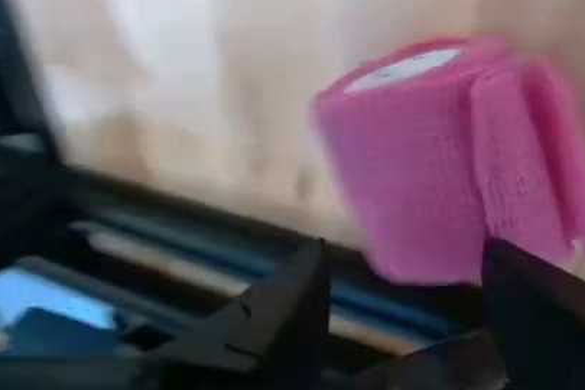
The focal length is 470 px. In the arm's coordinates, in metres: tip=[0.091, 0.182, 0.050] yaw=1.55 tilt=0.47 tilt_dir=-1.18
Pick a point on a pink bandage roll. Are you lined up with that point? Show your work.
Pink bandage roll: pixel (447, 161)
Where the gripper would land: (426, 237)
Gap right in the image ≈ 0.004 m
Gap up in the image ≈ 0.021 m
Image right, in the arm's axes = (cos(yaw), sin(yaw)) = (cos(1.55), sin(1.55)) = (0.021, 1.000)
Image up, in the arm's axes = (-sin(yaw), cos(yaw)) = (-1.000, 0.021)
Move = gap right × image right + gap up × image up = 0.004 × (0.021, 1.000) + 0.021 × (-1.000, 0.021) = (-0.021, 0.004) m
New position = tip + move = (0.091, 0.182) + (-0.021, 0.004) = (0.070, 0.186) m
Length of the move = √((-0.021)² + 0.004²) = 0.021 m
Lined up (within 0.02 m)? 0.021 ≥ 0.02, so no
